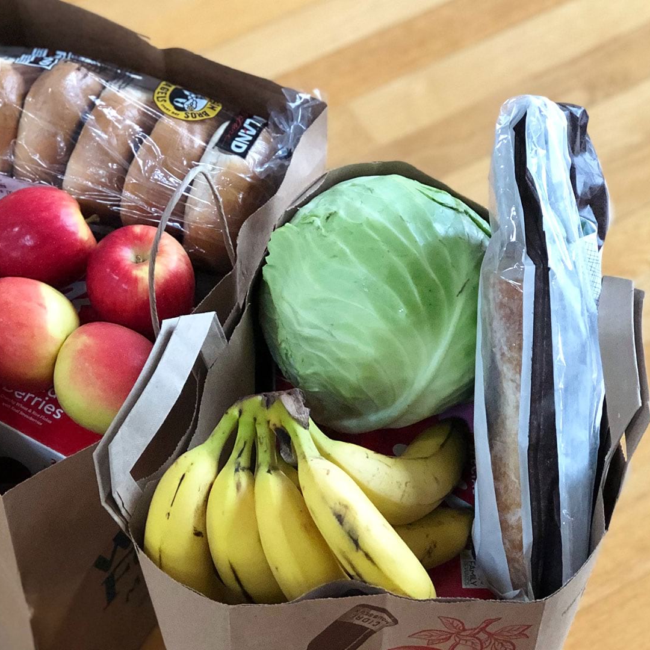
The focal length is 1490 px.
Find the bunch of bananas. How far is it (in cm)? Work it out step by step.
Position in the image: (304, 509)
Edges: (149, 514), (470, 514)
Span in pixels = 470 - 149 = 321 px
Real span ≈ 19.9 cm
Depth = focal length × real span / span in pixels = 1490 × 19.9 / 321 = 92.4 cm
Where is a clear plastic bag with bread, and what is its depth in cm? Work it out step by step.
Position in the image: (540, 349)
Edges: (529, 599), (547, 100)
Span in pixels = √((547 - 529)² + (599 - 100)²) = 499 px
Real span ≈ 31.1 cm
Depth = focal length × real span / span in pixels = 1490 × 31.1 / 499 = 92.9 cm
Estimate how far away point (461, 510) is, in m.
1.014
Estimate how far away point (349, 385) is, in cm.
100.2
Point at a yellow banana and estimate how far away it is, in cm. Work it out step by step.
Position in the image: (348, 511)
Edges: (269, 398), (410, 597)
Span in pixels = √((410 - 269)² + (597 - 398)²) = 244 px
Real span ≈ 14.5 cm
Depth = focal length × real span / span in pixels = 1490 × 14.5 / 244 = 88.5 cm
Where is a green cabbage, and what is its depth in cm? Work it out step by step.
Position in the image: (376, 301)
Edges: (362, 430), (390, 176)
Span in pixels = √((390 - 362)² + (430 - 176)²) = 256 px
Real span ≈ 17.1 cm
Depth = focal length × real span / span in pixels = 1490 × 17.1 / 256 = 99.5 cm
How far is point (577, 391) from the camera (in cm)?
92.3
